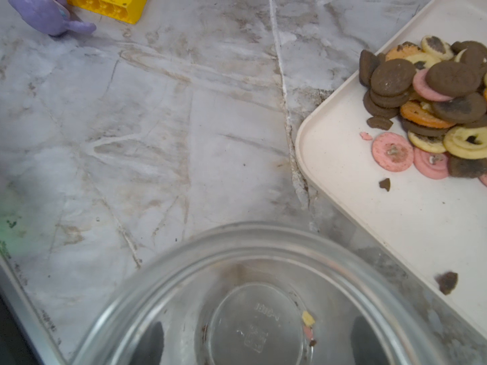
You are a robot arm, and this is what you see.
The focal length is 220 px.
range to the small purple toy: 0.198 m.
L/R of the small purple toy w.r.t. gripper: Left.
